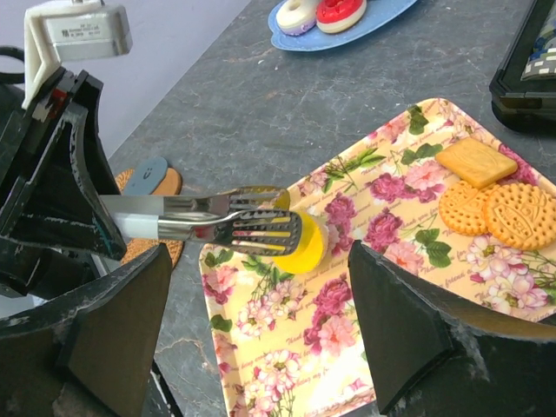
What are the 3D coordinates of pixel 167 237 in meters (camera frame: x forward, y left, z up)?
(0.266, 0.079, -0.021)

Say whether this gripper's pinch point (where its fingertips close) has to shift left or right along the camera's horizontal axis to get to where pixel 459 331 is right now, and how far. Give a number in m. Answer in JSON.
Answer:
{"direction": "right", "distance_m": 0.040}

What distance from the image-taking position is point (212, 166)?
51.2cm

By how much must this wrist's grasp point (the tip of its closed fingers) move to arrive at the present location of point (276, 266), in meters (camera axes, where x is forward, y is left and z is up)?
(0.216, -0.006, -0.039)

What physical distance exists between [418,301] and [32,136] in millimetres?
233

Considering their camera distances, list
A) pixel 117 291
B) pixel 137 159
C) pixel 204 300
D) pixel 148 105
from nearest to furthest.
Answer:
pixel 117 291 → pixel 204 300 → pixel 137 159 → pixel 148 105

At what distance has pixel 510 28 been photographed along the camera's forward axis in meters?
0.380

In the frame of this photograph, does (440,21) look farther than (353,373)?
Yes

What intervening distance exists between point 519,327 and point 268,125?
45.0 centimetres

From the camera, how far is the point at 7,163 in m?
0.217

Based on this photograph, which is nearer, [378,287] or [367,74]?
[378,287]

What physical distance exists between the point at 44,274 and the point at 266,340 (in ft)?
1.024

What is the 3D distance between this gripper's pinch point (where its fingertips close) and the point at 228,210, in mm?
119

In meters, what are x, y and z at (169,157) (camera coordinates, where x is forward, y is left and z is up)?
(0.582, 0.169, 0.080)

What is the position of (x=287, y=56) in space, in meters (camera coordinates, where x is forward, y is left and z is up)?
(0.559, -0.015, 0.226)

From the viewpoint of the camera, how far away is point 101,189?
0.293 m

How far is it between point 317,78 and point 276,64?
0.098m

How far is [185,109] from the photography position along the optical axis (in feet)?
2.086

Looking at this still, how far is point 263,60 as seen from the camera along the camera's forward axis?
23.15 inches

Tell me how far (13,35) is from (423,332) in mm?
761

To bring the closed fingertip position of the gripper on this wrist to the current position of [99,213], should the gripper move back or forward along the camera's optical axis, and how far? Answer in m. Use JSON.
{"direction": "forward", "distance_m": 0.103}

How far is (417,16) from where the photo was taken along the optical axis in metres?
0.460

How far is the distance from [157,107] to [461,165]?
22.13 inches

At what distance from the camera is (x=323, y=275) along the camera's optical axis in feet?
1.097

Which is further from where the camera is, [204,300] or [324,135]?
[324,135]

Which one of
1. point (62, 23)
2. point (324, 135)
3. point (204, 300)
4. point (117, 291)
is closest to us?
point (117, 291)

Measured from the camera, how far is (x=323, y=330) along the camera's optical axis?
1.012ft
